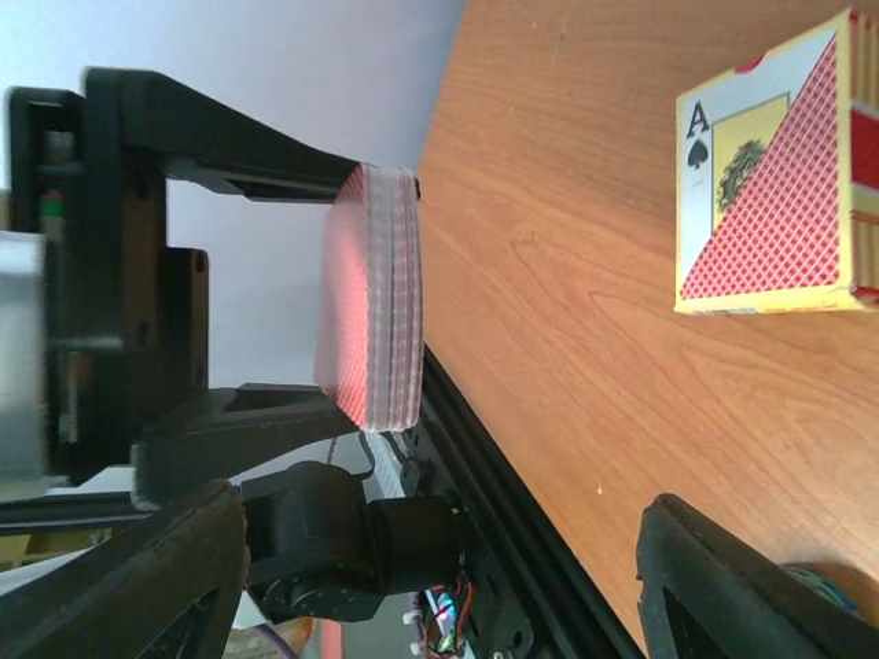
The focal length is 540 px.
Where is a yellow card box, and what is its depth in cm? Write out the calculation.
Position in the image: (776, 136)
Edges: (777, 47), (777, 310)
Span in pixels = 310 - 47 = 263 px
Actual span ≈ 9.2 cm
Depth = focal length × actual span / span in pixels = 540 × 9.2 / 263 = 18.9 cm
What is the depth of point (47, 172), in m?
0.129
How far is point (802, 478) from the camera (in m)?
0.187
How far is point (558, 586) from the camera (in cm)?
31.2
